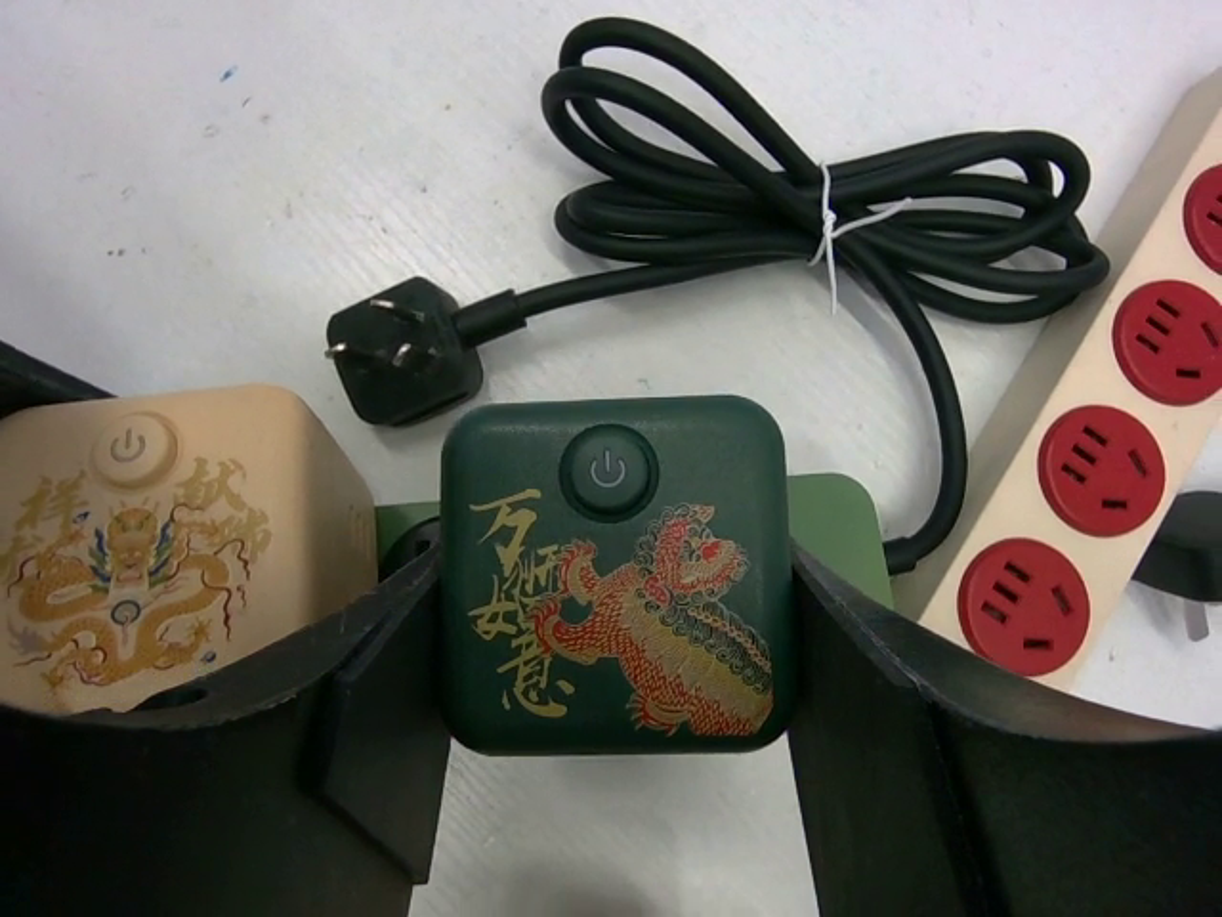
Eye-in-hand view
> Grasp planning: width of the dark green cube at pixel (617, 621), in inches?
2.1
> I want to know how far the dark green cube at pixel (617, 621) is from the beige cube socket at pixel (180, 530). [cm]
7.6
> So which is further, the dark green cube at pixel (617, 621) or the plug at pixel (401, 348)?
plug
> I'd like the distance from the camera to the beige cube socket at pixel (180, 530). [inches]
4.9
